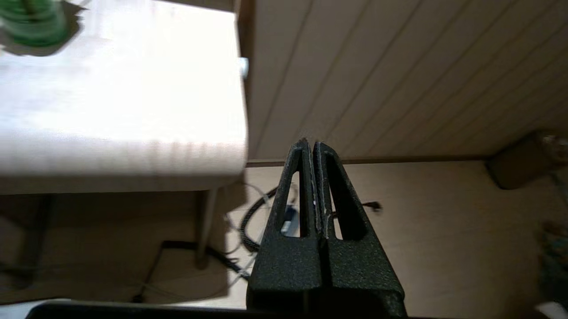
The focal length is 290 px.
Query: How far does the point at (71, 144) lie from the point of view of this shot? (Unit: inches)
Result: 8.8 inches
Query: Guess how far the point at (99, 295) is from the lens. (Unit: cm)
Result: 79.2 centimeters
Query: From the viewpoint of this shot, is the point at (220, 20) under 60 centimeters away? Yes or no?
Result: yes
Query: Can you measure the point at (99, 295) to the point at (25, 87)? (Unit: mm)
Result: 772 millimeters
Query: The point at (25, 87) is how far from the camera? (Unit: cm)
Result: 23.4 centimeters
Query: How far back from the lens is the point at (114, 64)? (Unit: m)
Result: 0.271 meters
